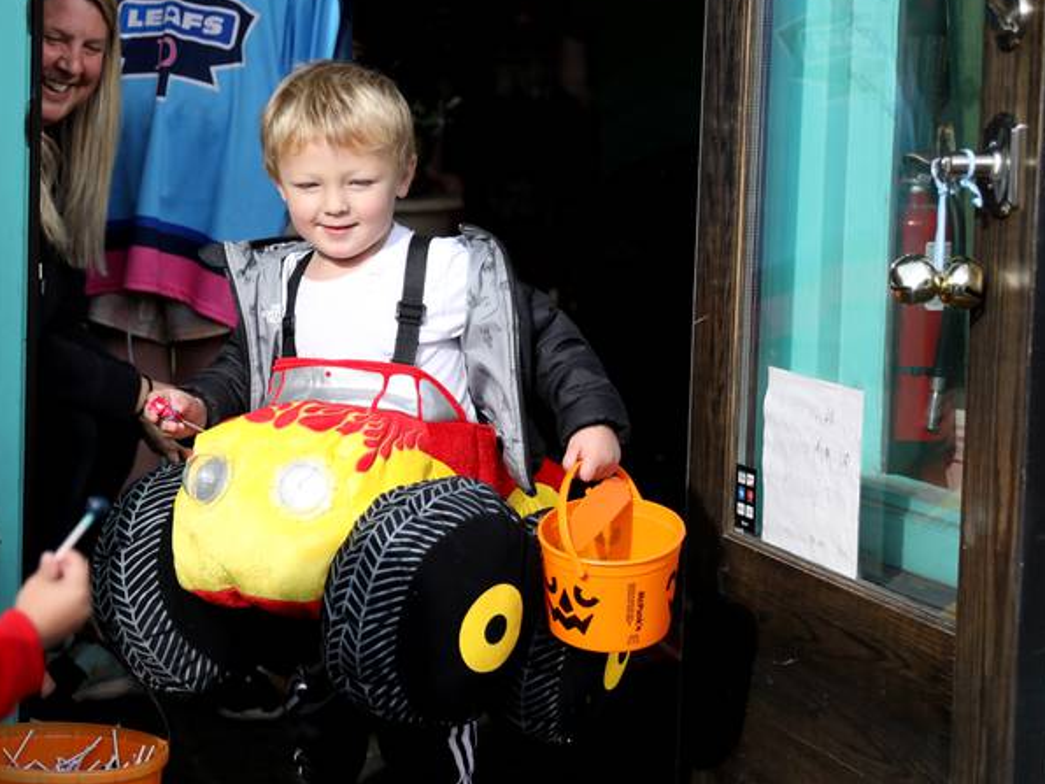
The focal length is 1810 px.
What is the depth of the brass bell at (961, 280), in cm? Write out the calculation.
Edges: (961, 256), (961, 309)
Physical size ≈ 7.4 cm
Size in the image = 309 - 256 = 53 px
Distance from the camera = focal length · physical size / size in the image = 1810 · 7.4 / 53 = 252.7 cm
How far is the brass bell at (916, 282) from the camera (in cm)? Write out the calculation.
Edges: (888, 276), (939, 276)
Physical size ≈ 7.3 cm
Size in the image = 939 - 888 = 51 px
Distance from the camera = focal length · physical size / size in the image = 1810 · 7.3 / 51 = 259.1 cm
